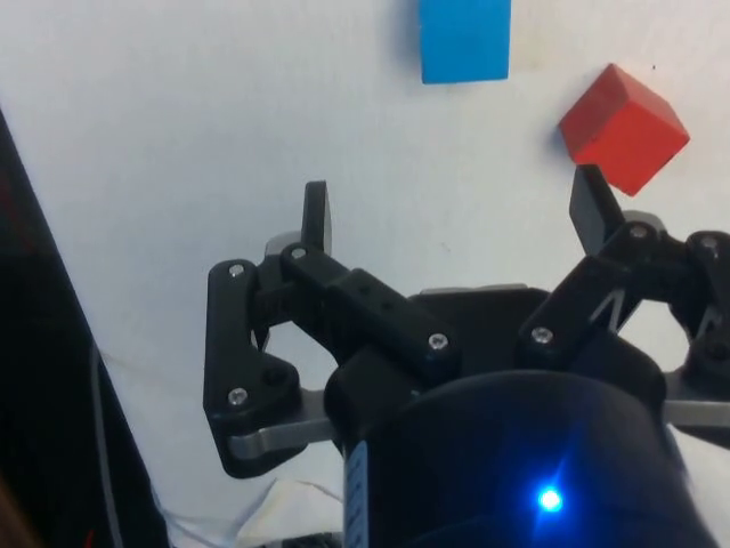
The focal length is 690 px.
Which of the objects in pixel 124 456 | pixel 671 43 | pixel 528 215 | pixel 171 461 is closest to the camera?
pixel 671 43

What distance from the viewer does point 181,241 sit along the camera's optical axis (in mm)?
539

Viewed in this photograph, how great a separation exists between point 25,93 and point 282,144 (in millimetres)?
173

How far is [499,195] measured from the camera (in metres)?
0.498

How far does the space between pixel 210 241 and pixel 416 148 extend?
17.7 cm

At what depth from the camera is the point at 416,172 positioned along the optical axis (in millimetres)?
489

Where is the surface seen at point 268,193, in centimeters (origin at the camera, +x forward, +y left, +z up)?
(50.7, 7.2, 6.8)

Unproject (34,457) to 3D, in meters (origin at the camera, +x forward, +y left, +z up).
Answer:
(1.198, 0.569, -0.293)

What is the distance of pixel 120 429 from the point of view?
69.8 centimetres

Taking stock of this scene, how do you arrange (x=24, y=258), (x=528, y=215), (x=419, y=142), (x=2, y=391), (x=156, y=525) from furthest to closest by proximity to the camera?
(x=24, y=258), (x=2, y=391), (x=156, y=525), (x=528, y=215), (x=419, y=142)

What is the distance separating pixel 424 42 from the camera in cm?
38.0

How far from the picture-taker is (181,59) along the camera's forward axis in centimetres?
44.7

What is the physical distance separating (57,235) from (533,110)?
367 millimetres

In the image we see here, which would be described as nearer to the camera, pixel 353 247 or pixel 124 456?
pixel 353 247

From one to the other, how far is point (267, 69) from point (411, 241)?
6.46 inches

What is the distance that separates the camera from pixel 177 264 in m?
0.554

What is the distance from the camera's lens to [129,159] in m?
0.495

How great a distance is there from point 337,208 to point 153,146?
135mm

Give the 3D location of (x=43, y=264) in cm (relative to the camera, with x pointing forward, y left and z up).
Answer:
(156.3, 72.3, 4.9)

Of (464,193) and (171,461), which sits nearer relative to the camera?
(464,193)

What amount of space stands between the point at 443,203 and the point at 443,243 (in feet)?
0.118

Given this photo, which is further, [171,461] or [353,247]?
[171,461]

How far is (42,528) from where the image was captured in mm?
1038
